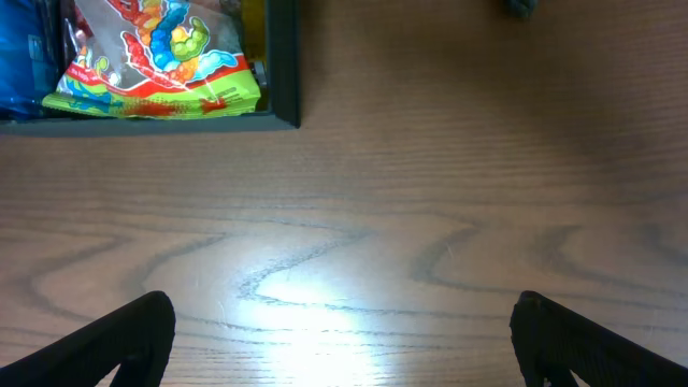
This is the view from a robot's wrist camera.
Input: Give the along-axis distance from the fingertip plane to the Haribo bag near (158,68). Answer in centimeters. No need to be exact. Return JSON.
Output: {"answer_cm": 11}
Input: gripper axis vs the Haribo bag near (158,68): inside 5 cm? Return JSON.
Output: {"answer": false}
